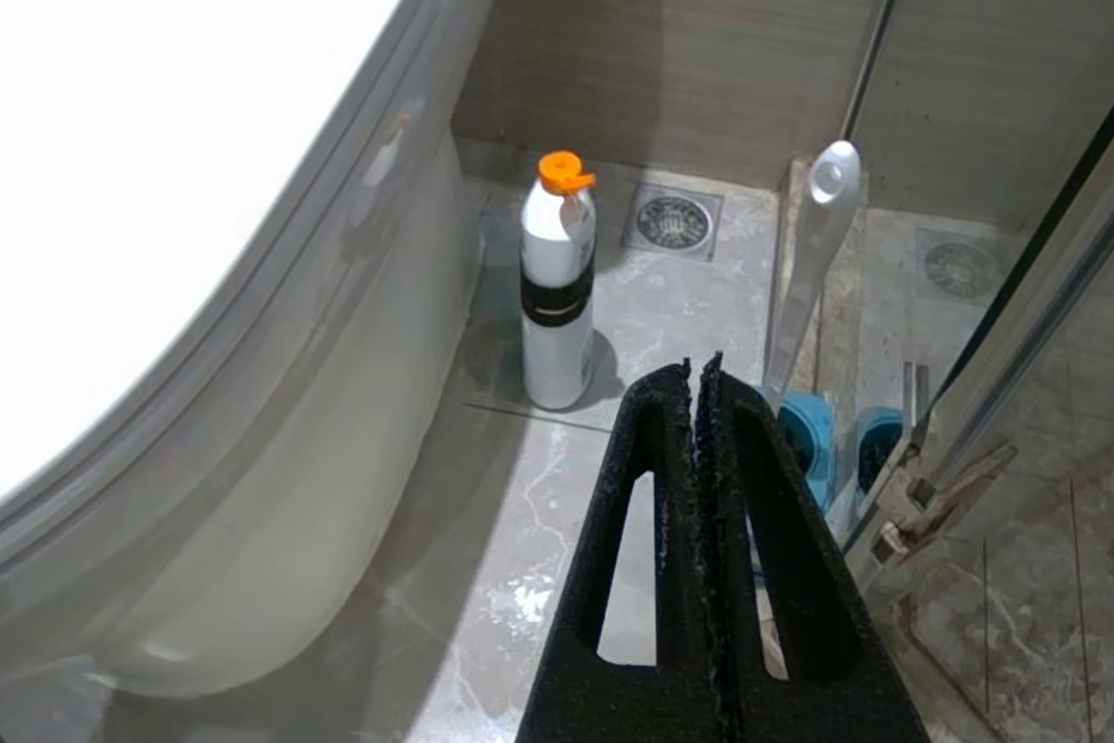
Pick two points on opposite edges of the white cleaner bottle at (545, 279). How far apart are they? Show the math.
Actual span ≈ 5.2 cm
Edges: (519, 279), (592, 279)
Span in pixels = 592 − 519 = 73 px
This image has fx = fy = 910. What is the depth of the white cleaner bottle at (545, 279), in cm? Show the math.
Distance from the camera = focal length × actual span / span in pixels = 910 × 5.2 / 73 = 64.8 cm
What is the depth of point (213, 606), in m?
0.543
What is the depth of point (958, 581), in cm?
68.3
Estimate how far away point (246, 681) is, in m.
0.621
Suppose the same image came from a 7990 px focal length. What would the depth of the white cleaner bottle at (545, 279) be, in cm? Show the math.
Distance from the camera = focal length × actual span / span in pixels = 7990 × 5.2 / 73 = 569.2 cm
